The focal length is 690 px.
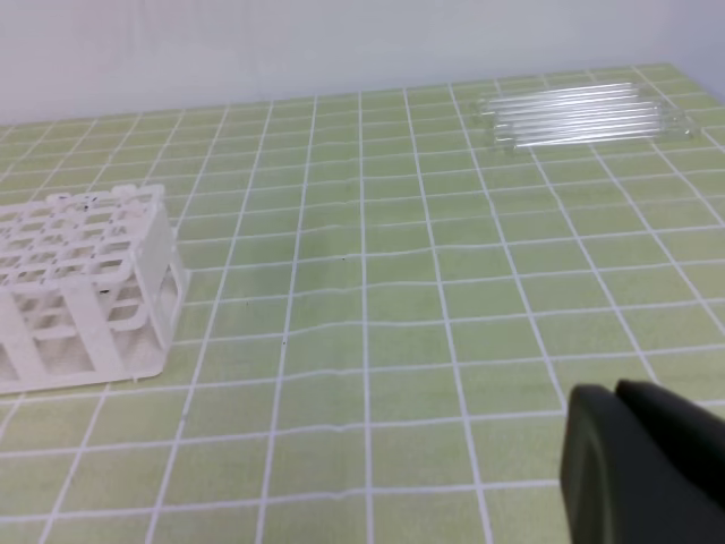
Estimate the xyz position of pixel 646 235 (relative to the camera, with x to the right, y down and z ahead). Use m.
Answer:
(0.192, -0.037, 0.452)

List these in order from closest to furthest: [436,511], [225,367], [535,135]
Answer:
[436,511]
[225,367]
[535,135]

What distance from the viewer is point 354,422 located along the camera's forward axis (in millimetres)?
337

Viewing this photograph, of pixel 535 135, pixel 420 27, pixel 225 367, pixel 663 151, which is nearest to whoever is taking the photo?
pixel 225 367

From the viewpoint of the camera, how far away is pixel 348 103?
2.356ft

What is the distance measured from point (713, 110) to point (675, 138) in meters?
0.076

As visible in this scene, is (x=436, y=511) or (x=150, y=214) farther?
(x=150, y=214)

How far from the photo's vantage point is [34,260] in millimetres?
371

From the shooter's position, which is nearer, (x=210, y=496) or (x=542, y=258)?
(x=210, y=496)

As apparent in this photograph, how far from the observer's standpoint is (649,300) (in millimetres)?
394

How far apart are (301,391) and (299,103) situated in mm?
452

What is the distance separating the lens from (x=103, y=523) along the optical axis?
0.996ft

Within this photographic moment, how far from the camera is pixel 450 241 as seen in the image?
470 millimetres

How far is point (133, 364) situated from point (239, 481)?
0.362 ft

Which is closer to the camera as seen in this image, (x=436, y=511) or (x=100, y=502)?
(x=436, y=511)

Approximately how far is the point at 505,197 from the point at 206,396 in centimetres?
27.3

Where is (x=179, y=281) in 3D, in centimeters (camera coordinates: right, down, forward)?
(-10.9, -0.7, 43.9)

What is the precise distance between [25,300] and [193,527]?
0.512 feet

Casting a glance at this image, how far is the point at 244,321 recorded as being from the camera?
0.418 m

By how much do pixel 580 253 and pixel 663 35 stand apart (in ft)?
1.326

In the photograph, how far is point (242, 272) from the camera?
0.465 meters

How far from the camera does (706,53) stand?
2.383ft

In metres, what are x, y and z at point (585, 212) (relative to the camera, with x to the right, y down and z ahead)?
(0.164, -0.055, 0.484)
